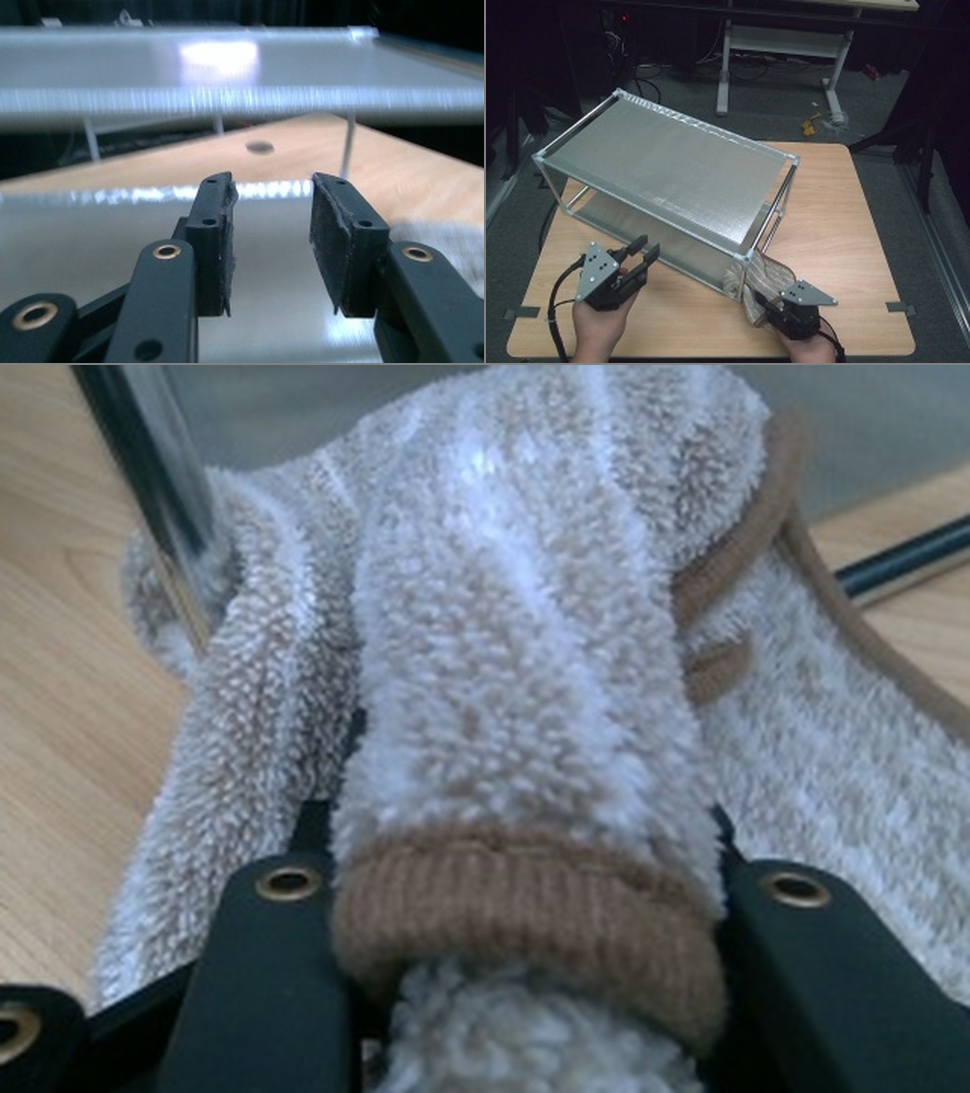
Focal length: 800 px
The scene depth at the spot at pixel [152, 790] is 16 cm.
Of the spot at pixel [820, 406] and the fluffy beige-and-white striped towel at [537, 572], the lower depth value goes to the fluffy beige-and-white striped towel at [537, 572].
A straight line from the fluffy beige-and-white striped towel at [537, 572] to the spot at pixel [762, 1003] would be 5 cm long.
In the real scene, the spot at pixel [612, 521] and the spot at pixel [13, 892] are separated by 13 cm, point to point.
Of the two, the spot at pixel [316, 422] and the spot at pixel [612, 521], the one nearest the camera is the spot at pixel [612, 521].
In camera coordinates, the spot at pixel [13, 892] has a depth of 15 cm.
Straight-line distance, the spot at pixel [397, 695] to the spot at pixel [152, 790]: 10 cm.
